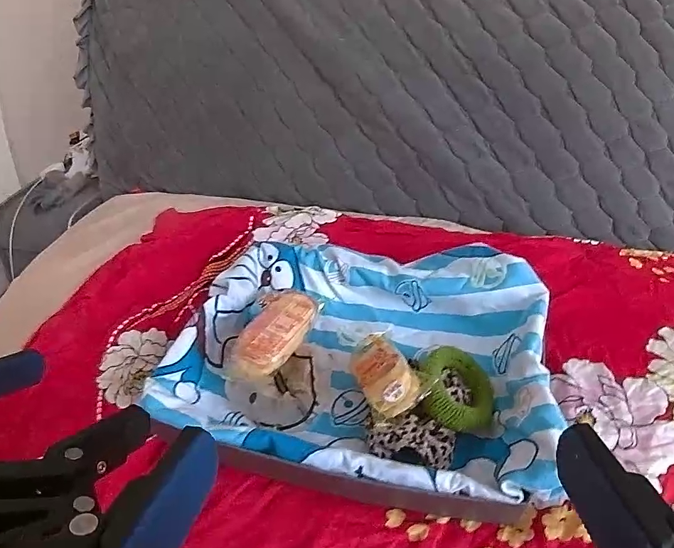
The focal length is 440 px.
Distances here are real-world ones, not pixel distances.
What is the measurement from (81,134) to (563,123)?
1.25 m

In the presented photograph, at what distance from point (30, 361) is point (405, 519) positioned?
25.6 centimetres

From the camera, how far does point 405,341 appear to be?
402mm

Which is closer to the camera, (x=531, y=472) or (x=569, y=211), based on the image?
(x=531, y=472)

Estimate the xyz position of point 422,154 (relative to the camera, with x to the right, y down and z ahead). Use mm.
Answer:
(120, -173, 607)

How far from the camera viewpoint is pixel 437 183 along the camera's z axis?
61.7 centimetres

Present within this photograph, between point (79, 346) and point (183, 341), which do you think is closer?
point (183, 341)

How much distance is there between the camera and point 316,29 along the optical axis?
575 mm

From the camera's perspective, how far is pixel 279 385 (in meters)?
0.34

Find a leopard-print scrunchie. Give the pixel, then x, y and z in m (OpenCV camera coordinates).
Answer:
[412, 439], at (0.050, 0.112, 0.278)

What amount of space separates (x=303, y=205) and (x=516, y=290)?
16.24 inches

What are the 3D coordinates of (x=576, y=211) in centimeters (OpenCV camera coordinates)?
(34.6, -9.8, 56.4)

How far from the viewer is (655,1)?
0.39 metres

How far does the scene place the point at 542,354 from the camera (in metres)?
0.31

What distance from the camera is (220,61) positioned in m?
0.63

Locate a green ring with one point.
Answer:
[458,383]

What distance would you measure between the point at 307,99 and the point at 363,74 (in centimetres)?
9.4

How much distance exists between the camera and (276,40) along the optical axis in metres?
0.60

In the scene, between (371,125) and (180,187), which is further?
(180,187)
